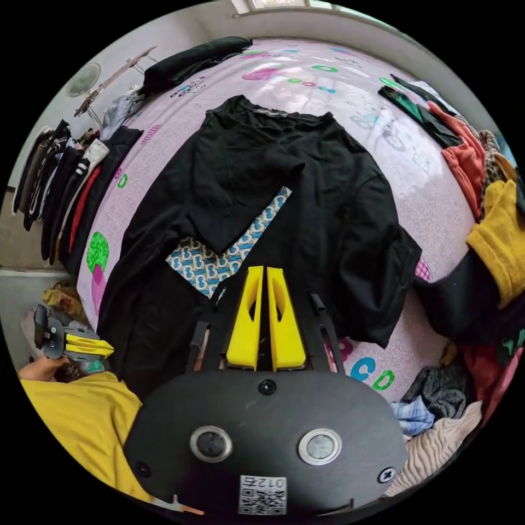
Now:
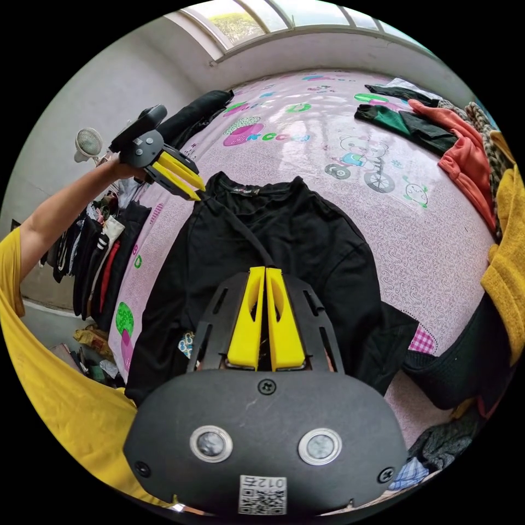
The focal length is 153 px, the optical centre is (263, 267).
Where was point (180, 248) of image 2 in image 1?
[186, 155]
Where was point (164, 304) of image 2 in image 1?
[156, 216]
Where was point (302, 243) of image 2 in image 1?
[330, 162]
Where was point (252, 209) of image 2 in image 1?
[279, 127]
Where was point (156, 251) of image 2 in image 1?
[148, 166]
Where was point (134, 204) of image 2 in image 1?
[123, 128]
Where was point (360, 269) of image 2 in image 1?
[383, 191]
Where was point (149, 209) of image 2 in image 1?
[141, 132]
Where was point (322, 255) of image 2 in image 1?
[348, 175]
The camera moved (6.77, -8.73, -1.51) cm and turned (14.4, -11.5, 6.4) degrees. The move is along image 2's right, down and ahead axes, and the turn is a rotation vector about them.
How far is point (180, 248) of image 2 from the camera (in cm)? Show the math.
In image 1: (186, 155)
Lens distortion: too large to triangulate
Estimated depth ≈ 29.7 cm
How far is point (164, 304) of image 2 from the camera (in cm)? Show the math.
In image 1: (156, 216)
Lens distortion: too large to triangulate
Estimated depth ≈ 27.9 cm
